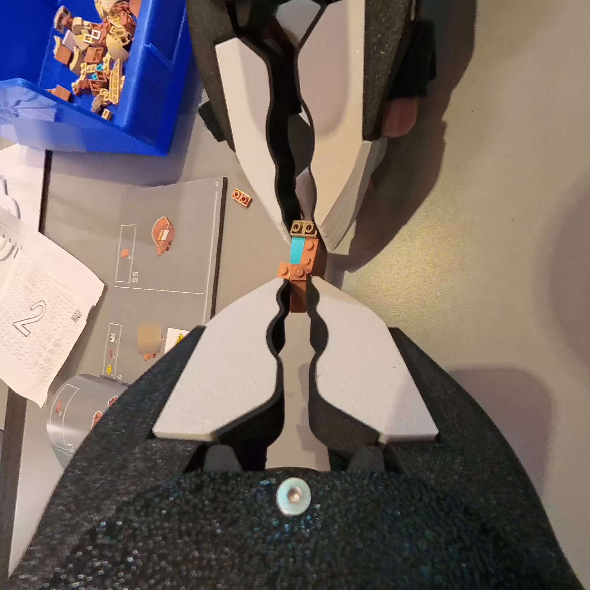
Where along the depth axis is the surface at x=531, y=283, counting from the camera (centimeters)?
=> about 13.9 cm
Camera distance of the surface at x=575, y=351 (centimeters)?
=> about 12.9 cm
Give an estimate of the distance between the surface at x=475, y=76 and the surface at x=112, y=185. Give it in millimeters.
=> about 316 mm
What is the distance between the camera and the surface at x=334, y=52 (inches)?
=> about 4.0 in
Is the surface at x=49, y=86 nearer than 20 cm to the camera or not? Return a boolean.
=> false
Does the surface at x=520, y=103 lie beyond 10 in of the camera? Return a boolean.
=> false
